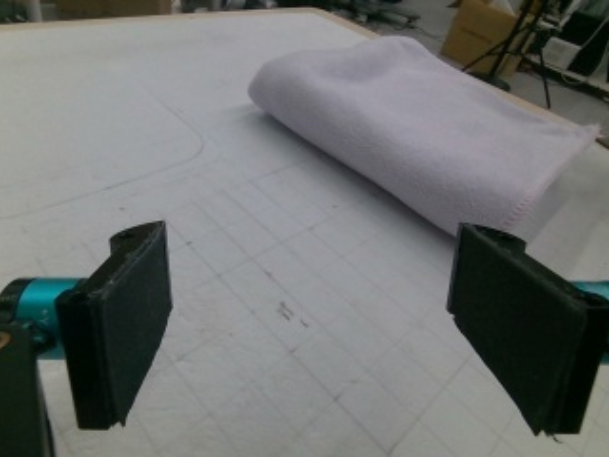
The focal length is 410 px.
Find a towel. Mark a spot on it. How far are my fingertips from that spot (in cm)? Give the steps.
Where the fingertips would meet: at (308, 251), depth ~ 11.2 cm
Towel: at (429, 122), depth ~ 25.6 cm
Ahead = object depth - fingertip depth = 25.6 - 11.2 = 14.4 cm
Right of the fingertips ~ 8.9 cm
Down from the fingertips ~ -7.2 cm
Total distance = sqrt(ahead**2 + right**2 + down**2) = sqrt(14.4**2 + 8.9**2 + (-7.2)**2) = 18.4 cm
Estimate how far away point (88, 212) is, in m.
0.197
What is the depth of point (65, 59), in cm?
31.8
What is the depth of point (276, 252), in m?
0.199
